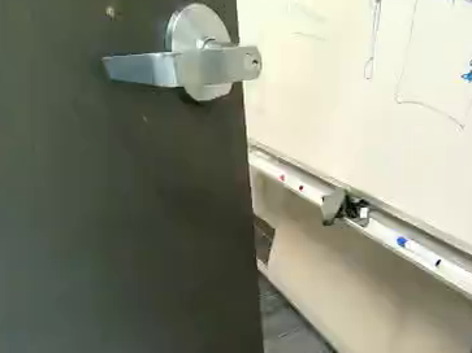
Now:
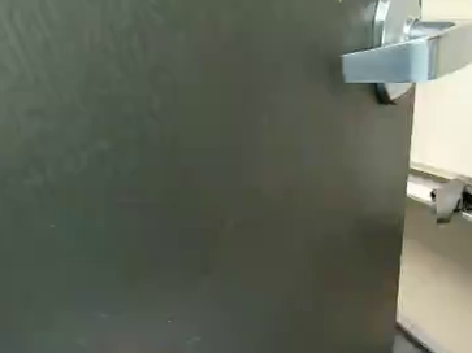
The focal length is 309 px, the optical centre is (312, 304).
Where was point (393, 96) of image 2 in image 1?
[200, 98]
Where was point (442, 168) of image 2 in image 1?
[335, 177]
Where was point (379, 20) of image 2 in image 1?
[168, 34]
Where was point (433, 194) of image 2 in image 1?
[323, 199]
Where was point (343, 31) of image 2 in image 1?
[120, 39]
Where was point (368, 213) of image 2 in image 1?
[189, 196]
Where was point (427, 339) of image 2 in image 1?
[332, 336]
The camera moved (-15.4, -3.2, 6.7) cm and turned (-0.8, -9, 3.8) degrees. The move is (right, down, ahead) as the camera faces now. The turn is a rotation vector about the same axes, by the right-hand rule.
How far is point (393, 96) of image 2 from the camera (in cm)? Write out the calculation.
Same point in image 1: (200, 98)
Lens distortion: small
Without the rotation = (200, 98) rotated by (0.8, 9, -3.8) degrees = (239, 107)
Disparity in x = 239 - 393 = -154 px
Pixels from centre = 239 - 312 = -73 px
Depth = (focal length * move right - pixels from centre * move ahead) / disparity = (309 * (-15.4) - (-73) * 6.7) / (-154) = (-4758.6 - (-489.1)) / (-154) = -4269.5 / (-154) = 27.7 cm
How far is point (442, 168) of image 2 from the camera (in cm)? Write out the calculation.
Same point in image 1: (335, 177)
Lens distortion: small
Without the rotation = (335, 177) rotated by (0.8, 9, -3.8) degrees = (376, 166)
Disparity in x = 376 - 442 = -66 px
Pixels from centre = 376 - 312 = 64 px
Depth = (focal length * move right - pixels from centre * move ahead) / disparity = (309 * (-15.4) - 64 * 6.7) / (-66) = (-4758.6 - 428.8) / (-66) = -5187.4 / (-66) = 78.6 cm
